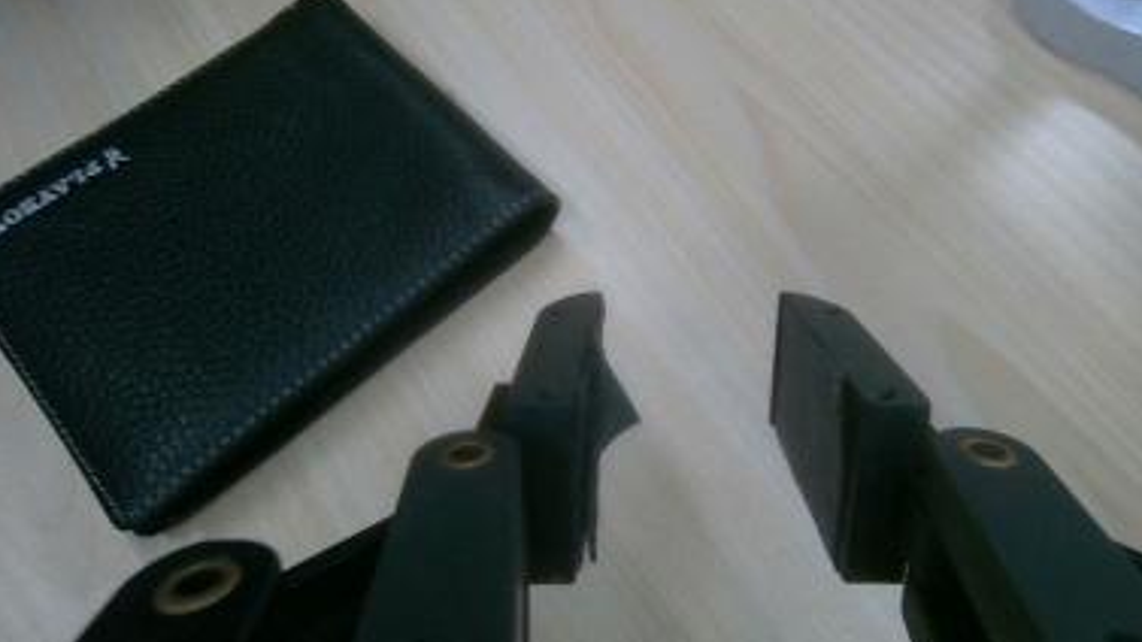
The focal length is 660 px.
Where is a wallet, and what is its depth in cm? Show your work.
Position in the image: (240, 243)
Opposite edges: (35, 392), (446, 98)
Apparent span = sqrt((446 - 35)^2 + (392 - 98)^2) = 505 px
Actual span ≈ 11.0 cm
Depth = focal length * actual span / apparent span = 660 * 11.0 / 505 = 14.4 cm
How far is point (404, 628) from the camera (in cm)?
4.8
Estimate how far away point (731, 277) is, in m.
0.169
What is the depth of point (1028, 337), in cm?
16.7
